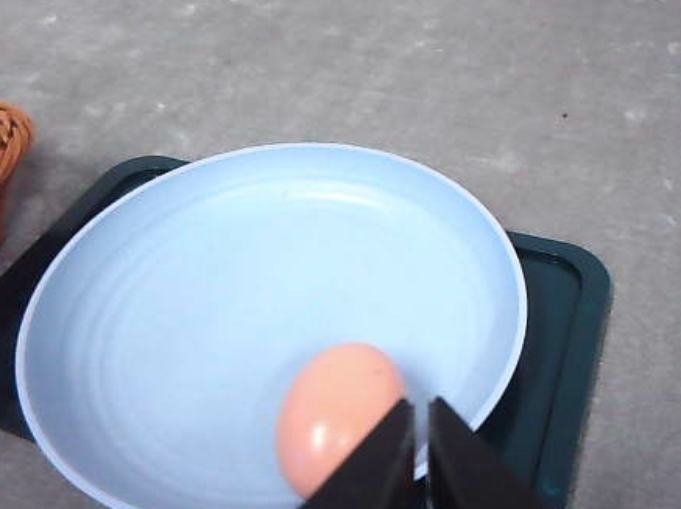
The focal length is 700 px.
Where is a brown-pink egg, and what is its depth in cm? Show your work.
Location: (335, 417)
Endpoints: (279, 462), (381, 350)
Size in the image = sqrt((381 - 279)^2 + (462 - 350)^2) = 151 px
True size: about 5.1 cm
Distance = focal length * true size / size in the image = 700 * 5.1 / 151 = 23.6 cm
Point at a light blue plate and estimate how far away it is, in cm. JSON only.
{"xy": [204, 316], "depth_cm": 31.2}
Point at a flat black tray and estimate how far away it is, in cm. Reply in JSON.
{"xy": [560, 347], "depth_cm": 29.9}
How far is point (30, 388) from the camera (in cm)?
26.0
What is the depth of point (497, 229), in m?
0.31
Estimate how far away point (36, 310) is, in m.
0.28
